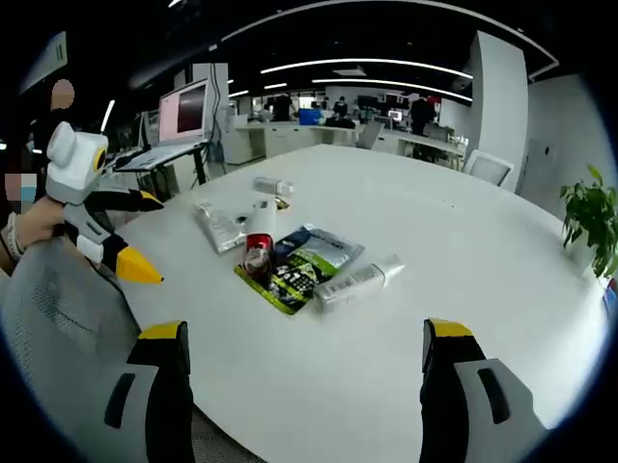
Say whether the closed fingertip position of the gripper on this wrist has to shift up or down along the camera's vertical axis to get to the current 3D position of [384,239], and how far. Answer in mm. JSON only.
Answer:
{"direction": "up", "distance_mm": 43}

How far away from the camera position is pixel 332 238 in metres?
0.329

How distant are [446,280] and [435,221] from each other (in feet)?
0.609

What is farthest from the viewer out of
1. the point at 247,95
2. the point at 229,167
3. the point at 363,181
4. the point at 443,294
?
the point at 247,95

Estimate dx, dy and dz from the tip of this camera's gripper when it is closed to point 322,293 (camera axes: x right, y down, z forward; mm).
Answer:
(6, 7, 75)

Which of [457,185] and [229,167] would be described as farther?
[229,167]

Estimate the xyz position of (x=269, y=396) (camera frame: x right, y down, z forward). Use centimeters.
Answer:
(-3.0, 14.3, 13.4)

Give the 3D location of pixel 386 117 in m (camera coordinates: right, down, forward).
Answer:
(1.641, -2.311, 3.396)

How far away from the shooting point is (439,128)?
2.609 m

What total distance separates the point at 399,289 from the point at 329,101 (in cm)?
572.9

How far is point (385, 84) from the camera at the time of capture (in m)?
3.946

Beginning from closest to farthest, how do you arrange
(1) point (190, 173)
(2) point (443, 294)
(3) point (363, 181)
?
(2) point (443, 294) → (3) point (363, 181) → (1) point (190, 173)

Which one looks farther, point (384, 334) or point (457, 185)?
point (457, 185)

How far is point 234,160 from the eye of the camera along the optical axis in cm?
341.7

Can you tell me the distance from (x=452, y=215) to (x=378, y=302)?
1.142ft

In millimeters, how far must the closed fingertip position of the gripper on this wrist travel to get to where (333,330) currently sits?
84

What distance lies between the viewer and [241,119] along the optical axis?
311.4 cm

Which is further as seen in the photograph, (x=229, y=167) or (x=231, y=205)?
(x=229, y=167)

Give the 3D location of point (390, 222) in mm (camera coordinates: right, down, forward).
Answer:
(167, -20, 375)

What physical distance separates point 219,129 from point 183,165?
2.041m

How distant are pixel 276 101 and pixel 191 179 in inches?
126.82

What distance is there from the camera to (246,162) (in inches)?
140.36

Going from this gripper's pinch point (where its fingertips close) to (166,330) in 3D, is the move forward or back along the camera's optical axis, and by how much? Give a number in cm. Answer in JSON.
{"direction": "back", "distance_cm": 4.8}

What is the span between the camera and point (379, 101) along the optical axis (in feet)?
13.459

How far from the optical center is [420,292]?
227 mm

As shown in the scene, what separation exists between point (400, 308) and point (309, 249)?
0.154m

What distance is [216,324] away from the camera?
0.198 meters
